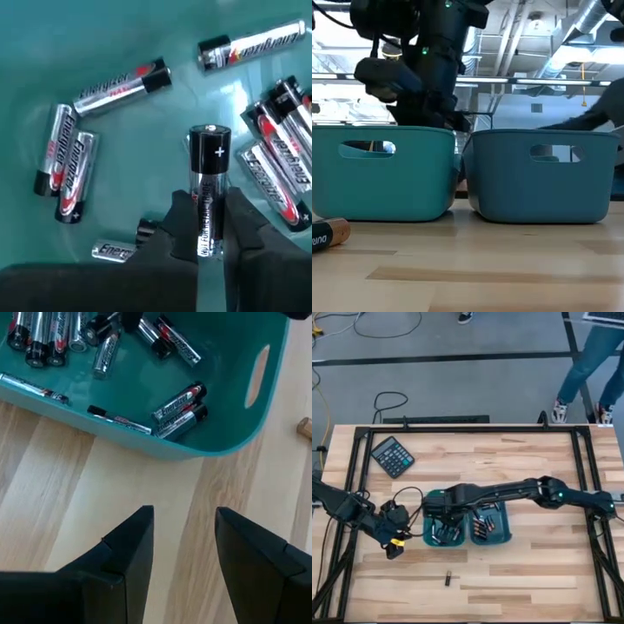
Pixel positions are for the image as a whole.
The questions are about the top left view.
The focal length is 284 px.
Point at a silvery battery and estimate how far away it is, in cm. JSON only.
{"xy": [208, 186], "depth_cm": 9.7}
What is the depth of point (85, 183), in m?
0.146
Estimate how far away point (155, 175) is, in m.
0.151
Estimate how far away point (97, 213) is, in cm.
15.7
